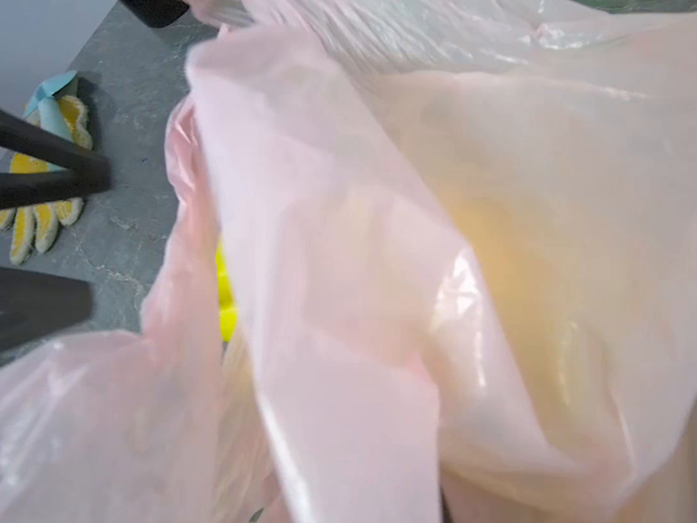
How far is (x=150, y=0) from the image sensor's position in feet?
1.573

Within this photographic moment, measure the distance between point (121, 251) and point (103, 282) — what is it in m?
0.027

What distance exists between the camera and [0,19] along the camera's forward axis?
21.85 inches

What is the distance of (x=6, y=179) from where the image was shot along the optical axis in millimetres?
155

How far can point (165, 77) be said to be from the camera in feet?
1.519

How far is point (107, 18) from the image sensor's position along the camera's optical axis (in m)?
0.591

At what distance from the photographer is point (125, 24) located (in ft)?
1.829

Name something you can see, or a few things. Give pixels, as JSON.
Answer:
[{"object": "bag", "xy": [451, 267]}]

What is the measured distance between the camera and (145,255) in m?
0.375

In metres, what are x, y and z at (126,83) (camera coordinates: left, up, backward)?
(0.236, 0.182, -0.499)

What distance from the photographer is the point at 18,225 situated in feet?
1.582

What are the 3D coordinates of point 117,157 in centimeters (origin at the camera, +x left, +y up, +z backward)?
(22.1, 9.6, -45.3)
